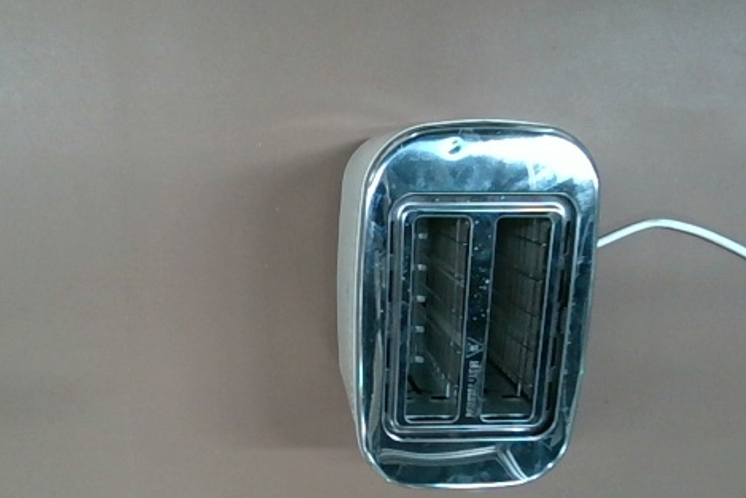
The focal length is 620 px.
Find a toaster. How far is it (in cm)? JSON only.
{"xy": [470, 330], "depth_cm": 40.7}
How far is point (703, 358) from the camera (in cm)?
60.1
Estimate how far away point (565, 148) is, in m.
0.375
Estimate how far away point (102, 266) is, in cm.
56.8
